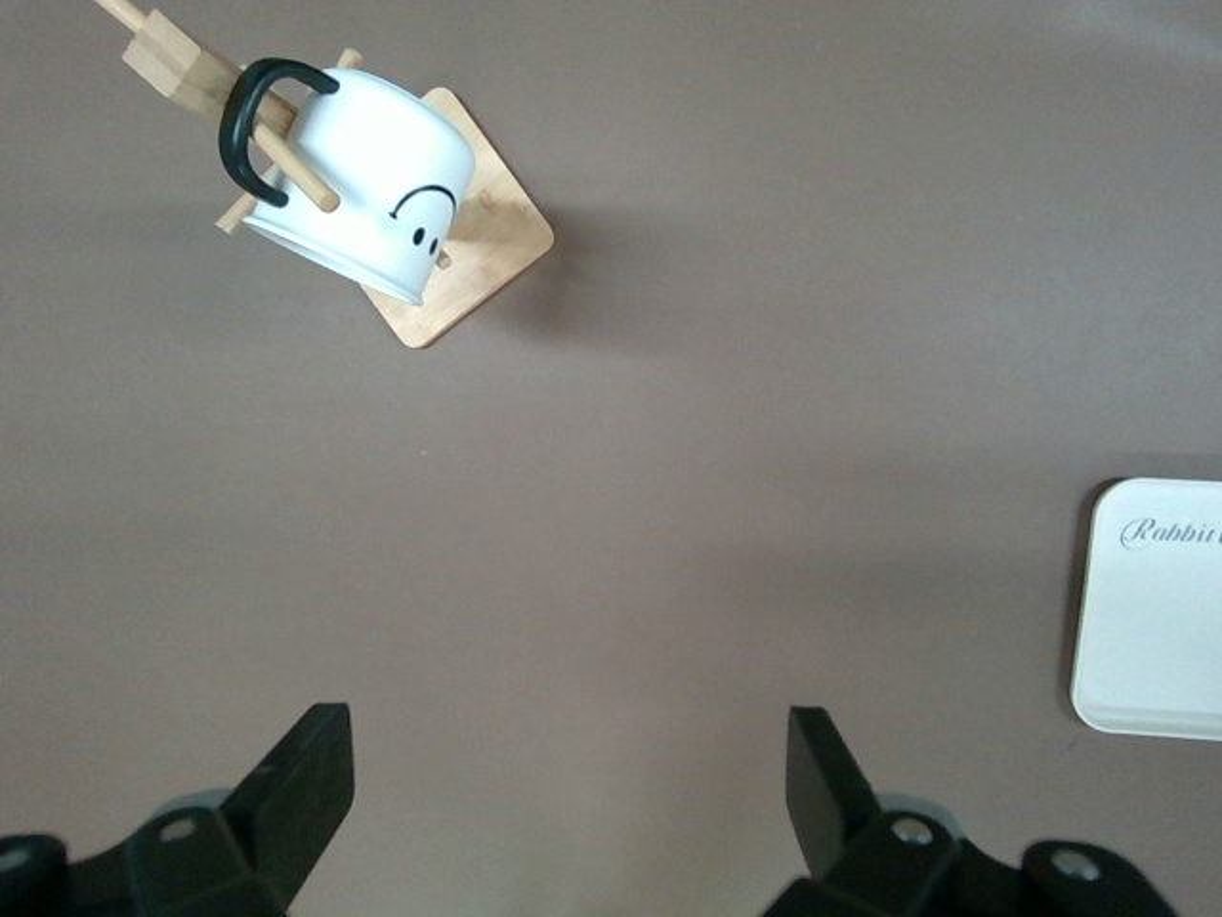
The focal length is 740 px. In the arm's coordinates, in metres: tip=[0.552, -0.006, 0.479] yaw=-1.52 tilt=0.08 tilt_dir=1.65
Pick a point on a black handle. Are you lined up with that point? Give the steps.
Black handle: at (264, 71)
Spot straight below the gripper: (652, 487)
Error right in the picture ≈ -0.154 m
Error up in the picture ≈ 0.222 m
Picture right, in the arm's axes = (cos(yaw), sin(yaw)) = (cos(-1.52), sin(-1.52)) = (0.051, -0.999)
Picture up, in the arm's axes = (-sin(yaw), cos(yaw)) = (0.999, 0.051)
Move = error right * picture right + error up * picture up = -0.154 * (0.051, -0.999) + 0.222 * (0.999, 0.051) = (0.214, 0.165) m
Target = tip + move = (0.552, -0.006) + (0.214, 0.165) = (0.766, 0.159) m
Length of the move = sqrt(0.214^2 + 0.165^2) = 0.270 m
Lined up (within 0.02 m)? 0.270 >= 0.02, so no
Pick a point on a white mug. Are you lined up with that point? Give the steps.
White mug: at (396, 161)
Spot straight below the gripper: (652, 487)
Error right in the picture ≈ -0.107 m
Error up in the picture ≈ 0.191 m
Picture right, in the arm's axes = (cos(yaw), sin(yaw)) = (cos(-1.52), sin(-1.52)) = (0.051, -0.999)
Picture up, in the arm's axes = (-sin(yaw), cos(yaw)) = (0.999, 0.051)
Move = error right * picture right + error up * picture up = -0.107 * (0.051, -0.999) + 0.191 * (0.999, 0.051) = (0.185, 0.117) m
Target = tip + move = (0.552, -0.006) + (0.185, 0.117) = (0.737, 0.111) m
Length of the move = sqrt(0.185^2 + 0.117^2) = 0.219 m
Lined up (within 0.02 m)? 0.219 >= 0.02, so no
